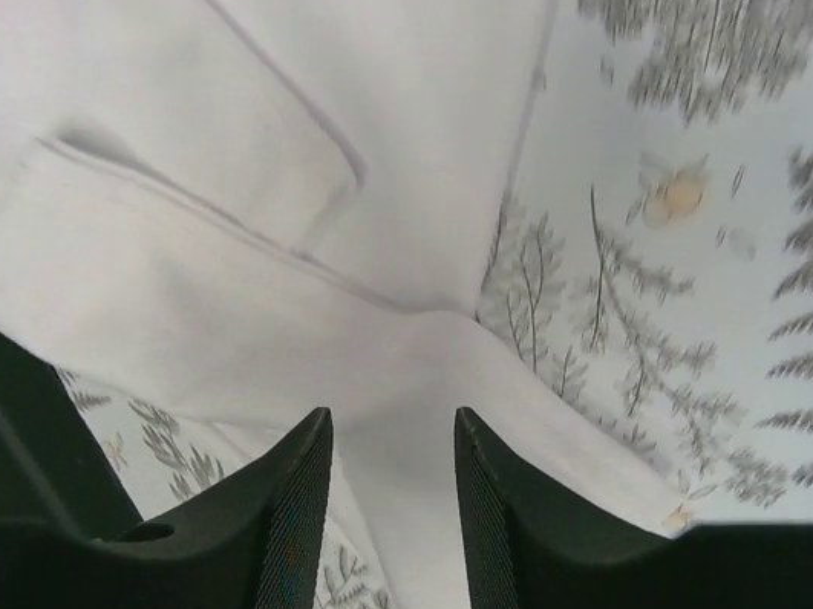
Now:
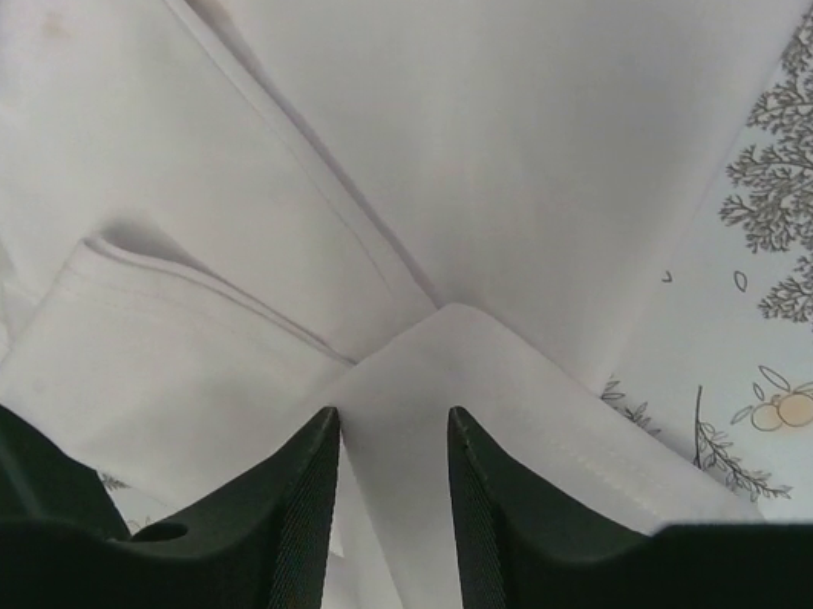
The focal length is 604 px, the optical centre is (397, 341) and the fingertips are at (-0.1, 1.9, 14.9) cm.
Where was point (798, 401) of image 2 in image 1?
[681, 190]
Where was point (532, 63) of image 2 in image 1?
out of view
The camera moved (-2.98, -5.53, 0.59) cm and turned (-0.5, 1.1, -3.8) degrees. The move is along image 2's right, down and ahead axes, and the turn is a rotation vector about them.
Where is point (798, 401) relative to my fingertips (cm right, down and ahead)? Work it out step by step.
In image 1: (681, 190)
Lens distortion: small
Without the rotation = (681, 190) rotated by (0.5, -1.1, 3.8) degrees = (677, 204)
Disparity in y = 204 − 401 = -197 px
Pixels from centre = 204 − 341 = -137 px
Depth = (focal length × move down − pixels from centre × move ahead) ÷ disparity = (604 × (-5.53) − (-137) × 0.59) ÷ (-197) = (-3340.12 − (-80.83)) ÷ (-197) = -3259.29 ÷ (-197) = 16.5 cm
Right of the camera ≈ 11.1 cm
Down from the camera ≈ 1.7 cm
Offset = (right, down, depth) − fingertips = (11.1, 1.7, 16.5) − (-0.1, 1.9, 14.9) = (11.2, -0.2, 1.6) cm
Would closing now pinch that exact spot? no
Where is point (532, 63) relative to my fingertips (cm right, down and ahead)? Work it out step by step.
In image 1: out of view, so can't triangulate
Depth by eye ≈ 14.7 cm
Right of the camera = (x − centre x) × depth ÷ focal length = (532 − 397) × 14.7 ÷ 604 = 3.3 cm
Down from the camera = (y − centre y) × depth ÷ focal length = (63 − 341) × 14.7 ÷ 604 = -6.8 cm
Offset = (right, down, depth) − fingertips = (3.3, -6.8, 14.7) − (-0.1, 1.9, 14.9) = (3.4, -8.7, -0.2) cm
Would closing now pinch that exact spot? no
